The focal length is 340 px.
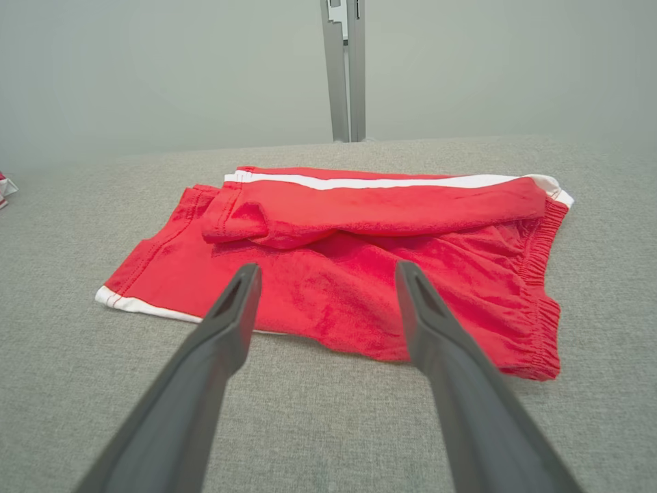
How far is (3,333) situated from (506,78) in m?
0.826

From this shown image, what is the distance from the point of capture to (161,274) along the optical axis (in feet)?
0.895

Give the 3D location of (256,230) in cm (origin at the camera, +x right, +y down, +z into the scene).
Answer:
(-5.5, -1.2, 25.9)

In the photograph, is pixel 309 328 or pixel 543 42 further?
pixel 543 42

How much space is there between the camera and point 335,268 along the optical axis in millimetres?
228

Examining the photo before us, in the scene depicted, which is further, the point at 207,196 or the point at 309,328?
the point at 207,196

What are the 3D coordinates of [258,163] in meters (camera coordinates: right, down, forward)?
(-0.090, -0.106, 0.426)

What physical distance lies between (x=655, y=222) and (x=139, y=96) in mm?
889

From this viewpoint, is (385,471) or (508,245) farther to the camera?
(508,245)

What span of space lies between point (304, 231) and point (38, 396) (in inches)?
8.49

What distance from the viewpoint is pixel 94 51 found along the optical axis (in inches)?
26.41

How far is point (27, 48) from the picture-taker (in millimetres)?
670

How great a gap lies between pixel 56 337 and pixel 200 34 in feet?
2.068

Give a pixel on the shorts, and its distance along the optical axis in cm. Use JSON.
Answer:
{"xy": [356, 226], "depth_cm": 24.4}

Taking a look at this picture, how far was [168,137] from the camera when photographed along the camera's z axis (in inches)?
31.07

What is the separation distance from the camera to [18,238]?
13.50 inches

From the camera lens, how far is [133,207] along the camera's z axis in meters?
0.361

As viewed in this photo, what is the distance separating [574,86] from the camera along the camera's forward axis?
2.122 ft
